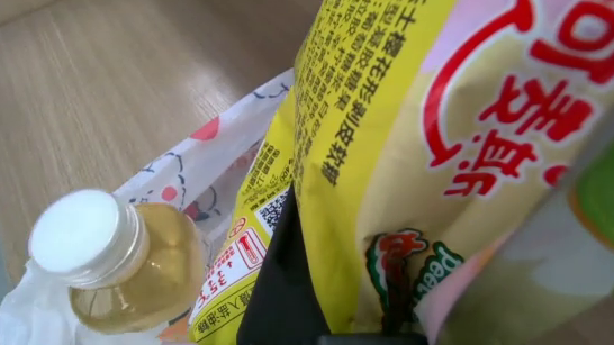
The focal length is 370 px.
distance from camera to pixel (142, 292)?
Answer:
about 0.172 metres
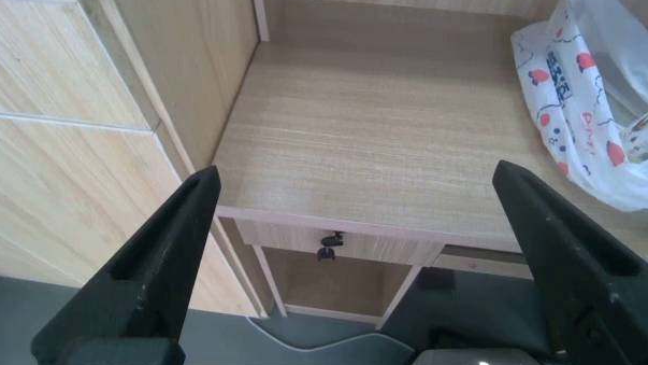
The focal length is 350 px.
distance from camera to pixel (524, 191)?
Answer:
about 0.111 metres
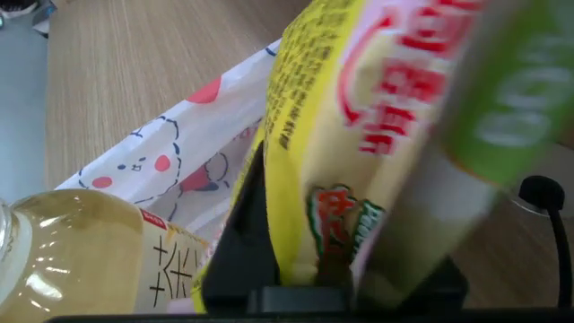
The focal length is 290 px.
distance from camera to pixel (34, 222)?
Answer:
about 0.087 metres
